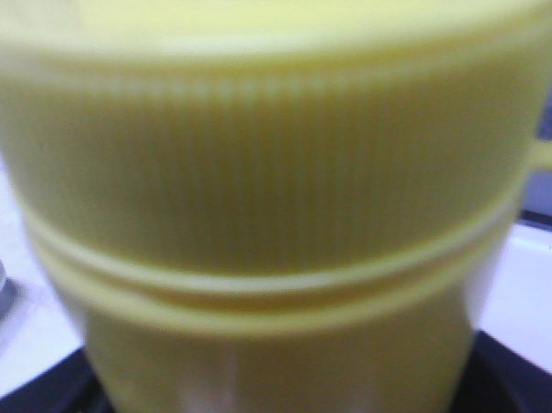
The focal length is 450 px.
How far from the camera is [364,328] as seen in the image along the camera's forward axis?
0.271ft

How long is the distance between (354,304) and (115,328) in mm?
47

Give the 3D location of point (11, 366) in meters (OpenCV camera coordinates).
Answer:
(-0.126, 0.076, 0.216)

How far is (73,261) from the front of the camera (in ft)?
0.367

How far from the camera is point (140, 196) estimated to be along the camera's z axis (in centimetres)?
9.3

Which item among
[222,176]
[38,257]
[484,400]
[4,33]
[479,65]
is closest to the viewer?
[484,400]

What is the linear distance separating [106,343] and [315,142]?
0.055 meters

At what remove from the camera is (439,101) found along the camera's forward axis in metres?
0.123

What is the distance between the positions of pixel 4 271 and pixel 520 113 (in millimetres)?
286

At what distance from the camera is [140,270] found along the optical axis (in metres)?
0.099

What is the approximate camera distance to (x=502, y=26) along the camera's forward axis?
0.725 feet

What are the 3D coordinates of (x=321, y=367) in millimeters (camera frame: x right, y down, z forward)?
(7, 26, 73)

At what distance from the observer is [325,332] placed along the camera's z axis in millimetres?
79

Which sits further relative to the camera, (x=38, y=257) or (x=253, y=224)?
(x=38, y=257)

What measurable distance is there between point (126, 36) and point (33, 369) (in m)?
0.179

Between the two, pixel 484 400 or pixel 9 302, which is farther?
pixel 9 302

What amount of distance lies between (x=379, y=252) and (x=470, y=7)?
0.176m

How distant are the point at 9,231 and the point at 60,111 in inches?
8.37

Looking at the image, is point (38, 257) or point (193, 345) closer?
point (193, 345)

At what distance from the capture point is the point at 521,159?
0.897 ft

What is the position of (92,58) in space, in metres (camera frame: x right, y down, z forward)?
(-0.041, -0.033, 0.102)

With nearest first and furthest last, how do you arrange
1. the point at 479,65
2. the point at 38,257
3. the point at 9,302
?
the point at 479,65 < the point at 9,302 < the point at 38,257

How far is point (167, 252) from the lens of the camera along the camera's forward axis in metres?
0.095
